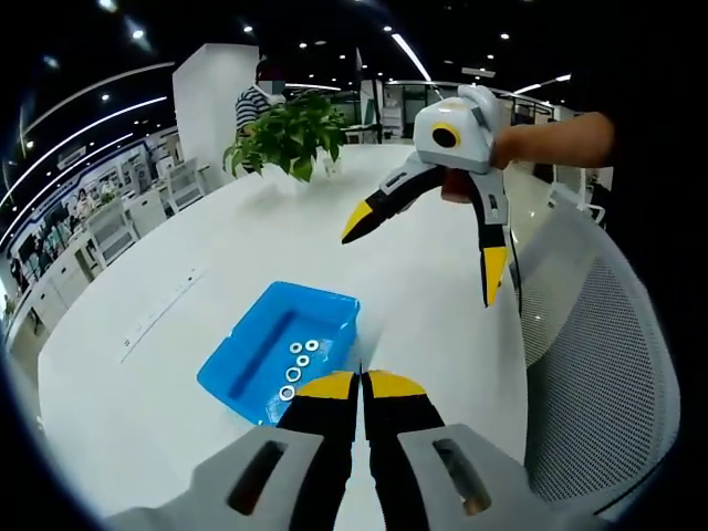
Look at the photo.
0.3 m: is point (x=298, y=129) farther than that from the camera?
yes

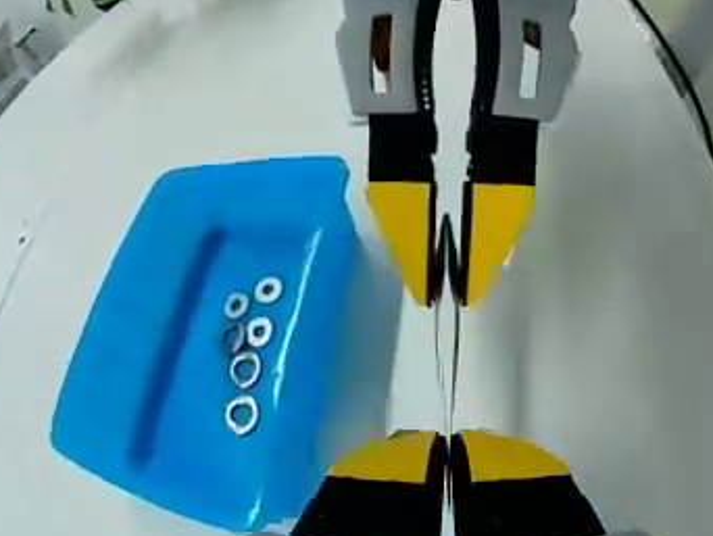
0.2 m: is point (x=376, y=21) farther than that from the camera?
no

